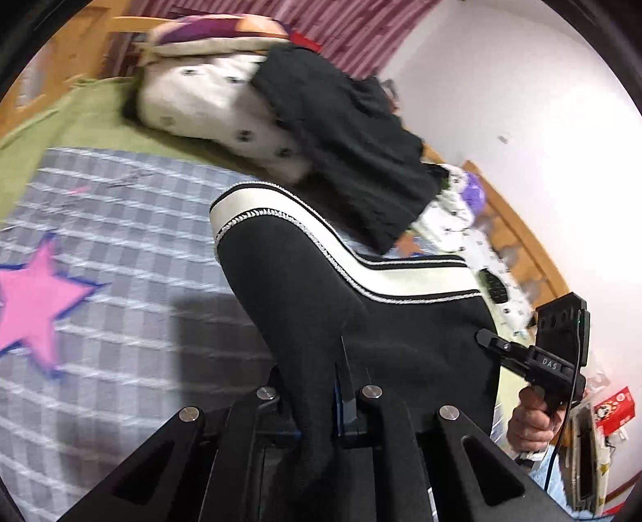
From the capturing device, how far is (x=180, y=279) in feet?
0.832

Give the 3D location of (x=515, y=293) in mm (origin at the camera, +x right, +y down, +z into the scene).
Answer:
(1034, 151, 1038)

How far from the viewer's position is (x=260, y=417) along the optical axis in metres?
0.067

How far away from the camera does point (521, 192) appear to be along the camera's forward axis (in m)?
1.200

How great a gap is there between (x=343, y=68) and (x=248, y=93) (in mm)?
2165

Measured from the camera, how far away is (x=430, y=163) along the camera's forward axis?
3.889ft

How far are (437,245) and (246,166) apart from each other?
74.9 cm

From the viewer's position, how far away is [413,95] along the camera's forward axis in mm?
1876

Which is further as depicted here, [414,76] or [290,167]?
[414,76]

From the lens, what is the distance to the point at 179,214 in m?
0.311

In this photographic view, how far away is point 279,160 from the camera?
1.617 ft

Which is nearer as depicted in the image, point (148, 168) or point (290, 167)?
point (148, 168)

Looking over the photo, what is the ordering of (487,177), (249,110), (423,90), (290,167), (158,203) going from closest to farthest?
(158,203)
(249,110)
(290,167)
(487,177)
(423,90)

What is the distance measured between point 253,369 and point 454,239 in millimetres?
1096

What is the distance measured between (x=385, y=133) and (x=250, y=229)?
47.6 cm

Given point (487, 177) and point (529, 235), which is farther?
point (487, 177)

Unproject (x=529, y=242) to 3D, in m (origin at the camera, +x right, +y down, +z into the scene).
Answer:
(1.219, -0.136, 1.104)

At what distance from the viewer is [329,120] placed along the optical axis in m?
0.407

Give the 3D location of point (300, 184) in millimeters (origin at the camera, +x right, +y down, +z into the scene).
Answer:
(-45, -168, 534)

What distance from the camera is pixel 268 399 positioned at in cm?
7.4

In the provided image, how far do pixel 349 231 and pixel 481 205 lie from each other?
1.242 metres

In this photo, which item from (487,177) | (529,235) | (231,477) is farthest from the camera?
(487,177)

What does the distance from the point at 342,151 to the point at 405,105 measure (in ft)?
6.892
